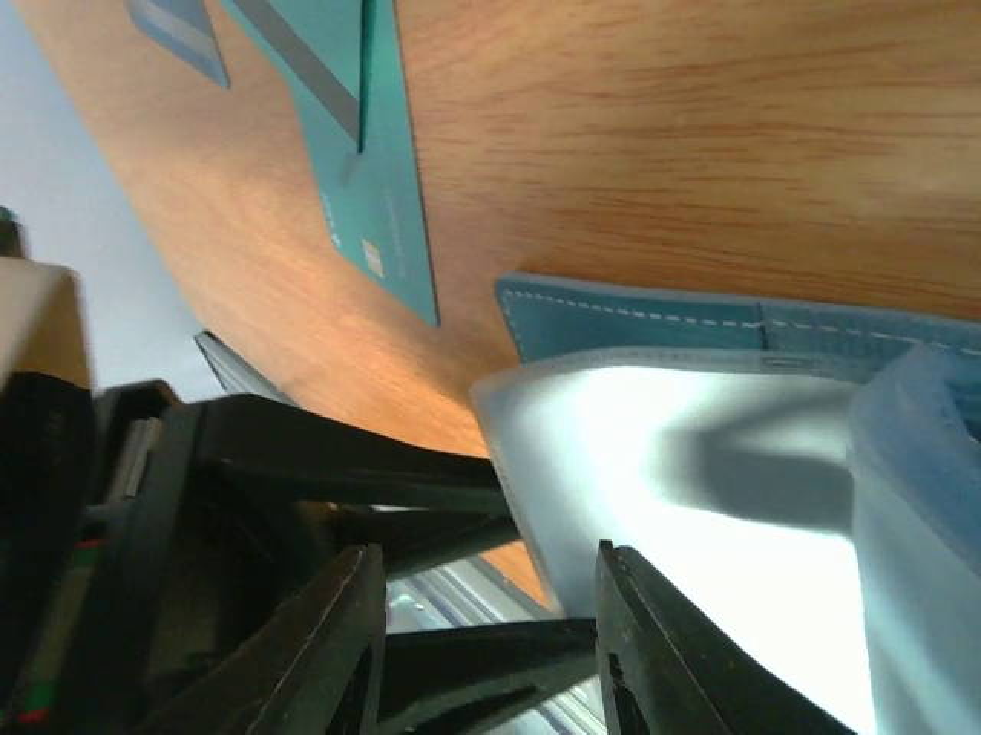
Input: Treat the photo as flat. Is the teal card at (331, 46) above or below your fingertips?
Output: Above.
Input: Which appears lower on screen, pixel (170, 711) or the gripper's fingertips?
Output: Pixel (170, 711).
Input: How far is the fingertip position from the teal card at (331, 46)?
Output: About 11.3 cm.
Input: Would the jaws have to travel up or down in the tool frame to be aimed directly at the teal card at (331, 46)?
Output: Up.
